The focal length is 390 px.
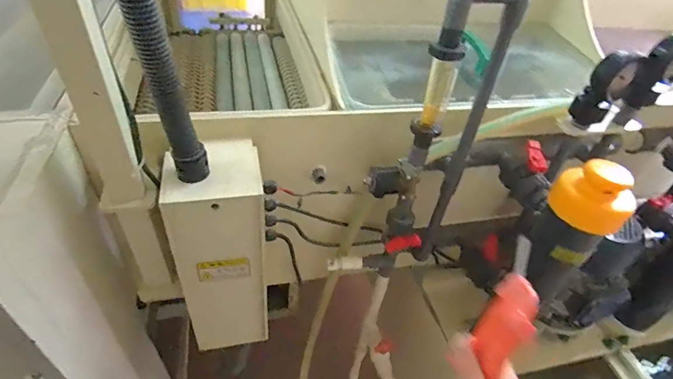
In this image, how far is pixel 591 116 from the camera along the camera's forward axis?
65.6 cm

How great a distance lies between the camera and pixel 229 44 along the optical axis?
4.084 ft

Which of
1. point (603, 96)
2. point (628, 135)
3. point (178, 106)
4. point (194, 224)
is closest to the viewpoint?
point (178, 106)

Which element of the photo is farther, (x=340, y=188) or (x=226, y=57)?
(x=226, y=57)

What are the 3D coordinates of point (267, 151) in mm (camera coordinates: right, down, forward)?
(-113, -62, 627)

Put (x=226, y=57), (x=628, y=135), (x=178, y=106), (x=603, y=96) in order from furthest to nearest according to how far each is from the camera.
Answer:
(x=226, y=57), (x=628, y=135), (x=603, y=96), (x=178, y=106)

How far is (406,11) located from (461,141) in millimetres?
535

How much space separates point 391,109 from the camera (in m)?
0.660

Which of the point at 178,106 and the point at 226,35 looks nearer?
the point at 178,106

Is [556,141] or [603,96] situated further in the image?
[556,141]

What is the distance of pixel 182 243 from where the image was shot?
0.558 metres

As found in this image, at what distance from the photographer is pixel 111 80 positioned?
46.1 cm

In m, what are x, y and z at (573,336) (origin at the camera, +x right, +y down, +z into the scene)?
(0.532, 0.329, 0.866)

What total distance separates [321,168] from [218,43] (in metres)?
0.791

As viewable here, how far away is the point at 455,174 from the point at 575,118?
22.9 cm

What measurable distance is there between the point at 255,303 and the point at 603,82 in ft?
2.243

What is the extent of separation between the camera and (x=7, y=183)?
43.3 cm

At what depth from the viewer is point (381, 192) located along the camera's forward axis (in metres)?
0.662

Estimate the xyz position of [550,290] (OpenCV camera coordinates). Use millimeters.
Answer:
(374, 177, 673)

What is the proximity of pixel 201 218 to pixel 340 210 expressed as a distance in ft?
0.946

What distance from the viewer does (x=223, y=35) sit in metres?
1.287

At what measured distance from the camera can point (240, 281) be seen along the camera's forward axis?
0.647 meters

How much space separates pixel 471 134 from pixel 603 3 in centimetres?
102.3
